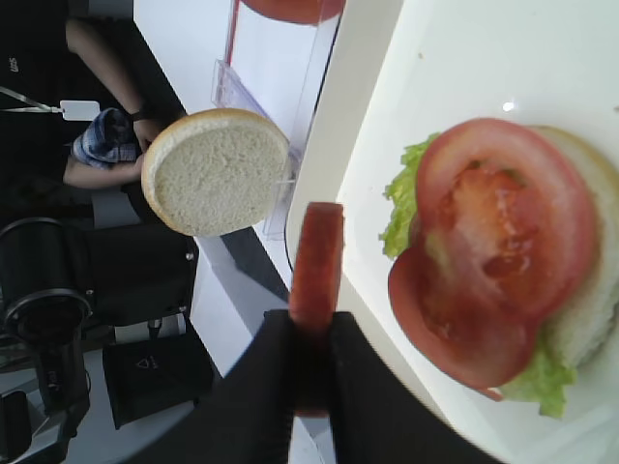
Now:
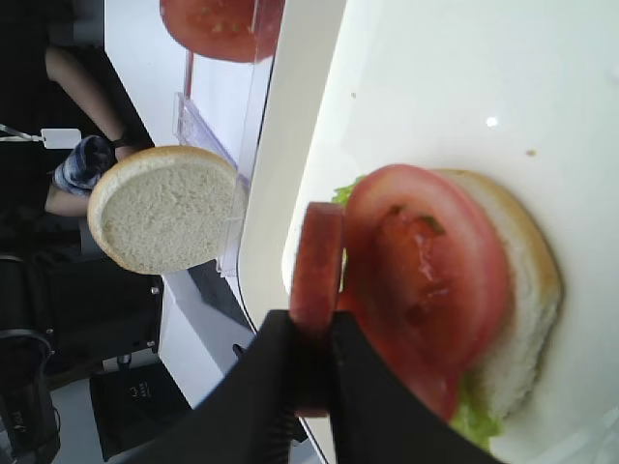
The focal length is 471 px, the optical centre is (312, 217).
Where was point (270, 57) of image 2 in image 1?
[335, 17]
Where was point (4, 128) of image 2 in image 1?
[24, 98]
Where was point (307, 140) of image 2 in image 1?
[364, 104]
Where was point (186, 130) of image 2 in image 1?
[225, 97]
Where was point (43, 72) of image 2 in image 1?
[63, 44]
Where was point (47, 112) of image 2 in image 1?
[67, 84]
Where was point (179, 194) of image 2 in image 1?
[229, 157]
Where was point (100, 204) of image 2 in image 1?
[155, 163]
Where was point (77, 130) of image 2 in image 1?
[96, 103]
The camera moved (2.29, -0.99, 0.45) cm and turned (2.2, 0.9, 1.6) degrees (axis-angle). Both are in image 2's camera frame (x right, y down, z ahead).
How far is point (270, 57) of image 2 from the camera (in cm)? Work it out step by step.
Same point in image 1: (335, 17)
Lens distortion: small
Corrected for the turn = (335, 17) rotated by (-2.2, -0.9, -1.6) degrees = (322, 38)
Parallax in x = 322 − 270 = 52 px
Pixels from centre = 322 − 312 = 10 px
Depth = (focal length × move right − pixels from centre × move ahead) / parallax = (471 × 2.29 − 10 × 0.45) / 52 = (1078.59 − 4.5) / 52 = 1074.09 / 52 = 20.7 cm
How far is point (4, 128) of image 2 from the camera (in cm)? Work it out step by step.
Same point in image 1: (24, 98)
Lens distortion: small
Corrected for the turn = (24, 98) rotated by (-2.2, -0.9, -1.6) degrees = (13, 124)
Parallax in x = 13 − 4 = 9 px, too small to triangulate
Depth by eye ≈ 137.1 cm
